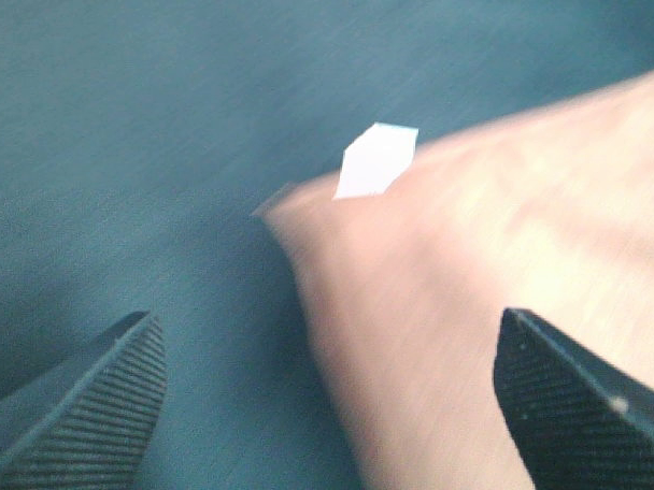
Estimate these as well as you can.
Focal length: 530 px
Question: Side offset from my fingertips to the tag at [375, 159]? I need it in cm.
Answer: About 3.2 centimetres to the right, I think.

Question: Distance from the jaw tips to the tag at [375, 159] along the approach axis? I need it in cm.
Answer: Still 21.5 centimetres.

